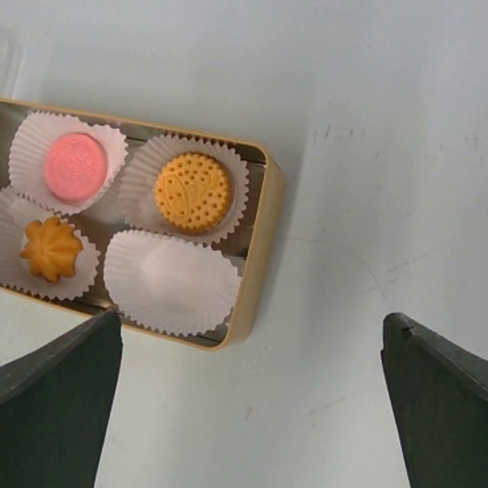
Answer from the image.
From the camera, how far is the gold tin (inches)?
Answer: 11.7
Could a parallel gripper set to 1 in close around the round orange cookie at [192, 191]?
Answer: No
Need depth of the round orange cookie at [192, 191] from the camera. In inches, please.
Answer: 12.4
